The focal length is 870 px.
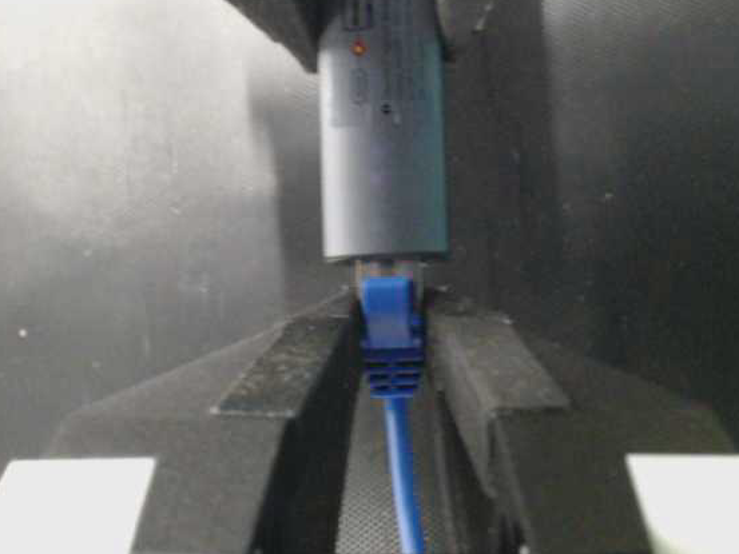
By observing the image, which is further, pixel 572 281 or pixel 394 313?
pixel 572 281

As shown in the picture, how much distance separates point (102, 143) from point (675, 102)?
13.9 centimetres

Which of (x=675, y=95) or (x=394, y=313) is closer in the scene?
(x=394, y=313)

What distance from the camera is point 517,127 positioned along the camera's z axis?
203mm

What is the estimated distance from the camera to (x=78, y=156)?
22.1cm

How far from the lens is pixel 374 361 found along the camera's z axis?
6.18 inches

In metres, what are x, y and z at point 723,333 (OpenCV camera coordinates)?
(0.078, 0.012, 0.189)

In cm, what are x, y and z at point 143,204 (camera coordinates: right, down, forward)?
(-5.6, -1.8, 21.6)

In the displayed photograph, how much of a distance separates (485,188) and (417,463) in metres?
0.065

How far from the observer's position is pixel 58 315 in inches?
8.47

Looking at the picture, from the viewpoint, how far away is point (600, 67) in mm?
202

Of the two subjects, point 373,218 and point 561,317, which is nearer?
point 373,218

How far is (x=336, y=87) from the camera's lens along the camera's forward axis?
0.154 metres

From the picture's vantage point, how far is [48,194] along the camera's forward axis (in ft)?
0.723

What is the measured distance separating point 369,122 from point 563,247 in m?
0.067

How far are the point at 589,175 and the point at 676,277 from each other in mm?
30

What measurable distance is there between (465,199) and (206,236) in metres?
0.063

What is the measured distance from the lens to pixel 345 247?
15.1 centimetres

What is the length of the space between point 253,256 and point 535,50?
8.3 cm

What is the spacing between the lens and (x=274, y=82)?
21.5cm

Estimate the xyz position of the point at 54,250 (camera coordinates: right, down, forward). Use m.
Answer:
(-0.079, -0.007, 0.218)
